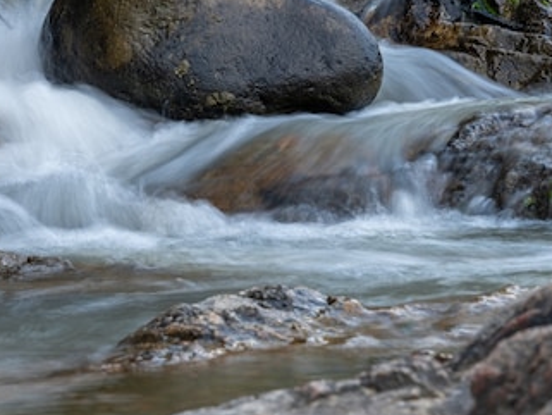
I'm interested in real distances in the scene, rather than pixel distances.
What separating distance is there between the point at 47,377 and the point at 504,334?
4.63 ft

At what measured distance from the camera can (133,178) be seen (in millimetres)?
5904

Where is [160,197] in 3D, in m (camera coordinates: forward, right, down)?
(5.66, -0.53, -0.05)

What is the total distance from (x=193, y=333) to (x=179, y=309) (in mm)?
153

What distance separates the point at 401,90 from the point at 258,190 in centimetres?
210

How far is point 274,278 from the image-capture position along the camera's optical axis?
162 inches

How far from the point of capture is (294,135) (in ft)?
19.8

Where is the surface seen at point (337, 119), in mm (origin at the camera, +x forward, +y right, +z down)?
(6393, 320, -454)

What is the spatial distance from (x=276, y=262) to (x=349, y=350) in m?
1.74

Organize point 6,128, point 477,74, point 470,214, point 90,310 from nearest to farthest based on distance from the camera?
point 90,310 < point 470,214 < point 6,128 < point 477,74

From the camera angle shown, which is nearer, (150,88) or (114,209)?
(114,209)

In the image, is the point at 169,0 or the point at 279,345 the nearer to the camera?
the point at 279,345

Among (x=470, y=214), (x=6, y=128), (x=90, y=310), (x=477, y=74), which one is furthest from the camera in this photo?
(x=477, y=74)

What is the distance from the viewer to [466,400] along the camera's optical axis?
1.40m

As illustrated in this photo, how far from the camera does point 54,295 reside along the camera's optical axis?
3755 mm

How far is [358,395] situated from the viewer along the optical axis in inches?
58.9

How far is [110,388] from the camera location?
2479mm

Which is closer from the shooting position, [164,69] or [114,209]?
[114,209]

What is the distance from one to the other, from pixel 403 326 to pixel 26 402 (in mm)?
953

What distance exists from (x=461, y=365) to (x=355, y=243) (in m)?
3.30

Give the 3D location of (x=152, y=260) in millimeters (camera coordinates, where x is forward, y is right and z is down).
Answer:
(4517, -453, 195)

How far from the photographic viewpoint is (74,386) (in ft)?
8.36

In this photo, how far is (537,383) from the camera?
4.35 feet
